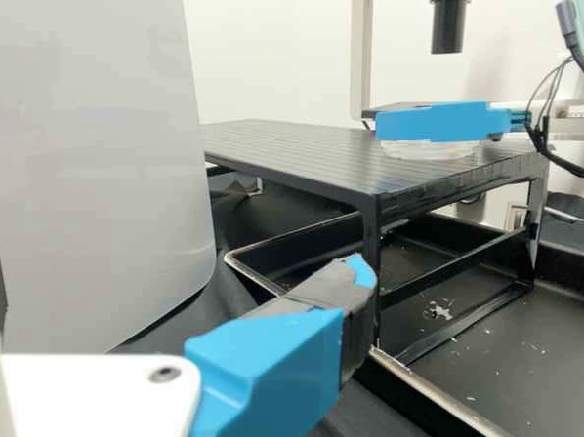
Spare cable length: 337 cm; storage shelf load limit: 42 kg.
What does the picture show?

A blue and black gripper finger is in front of a black slatted stand over dark trays, with another blue part and a clear round object on top of the stand.

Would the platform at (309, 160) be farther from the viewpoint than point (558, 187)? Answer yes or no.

No

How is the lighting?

Bright and fairly even

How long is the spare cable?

The spare cable is 337 cm long.

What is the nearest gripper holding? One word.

Nothing

